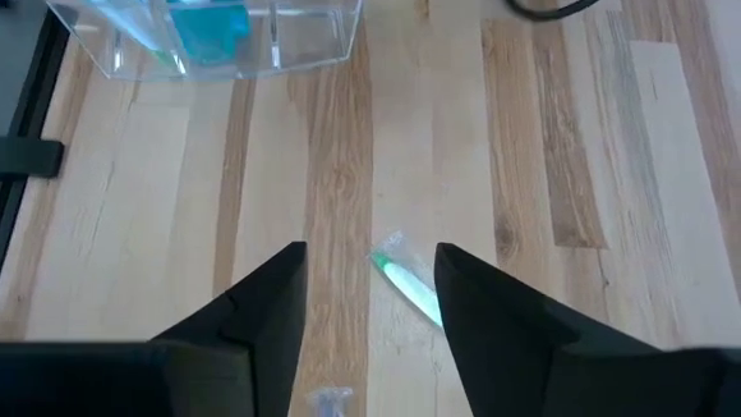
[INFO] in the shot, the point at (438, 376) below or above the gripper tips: below
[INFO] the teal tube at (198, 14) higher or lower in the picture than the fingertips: higher
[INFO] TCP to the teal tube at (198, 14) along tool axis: 7 inches
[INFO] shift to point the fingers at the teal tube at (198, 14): 4 inches left; 3 inches up
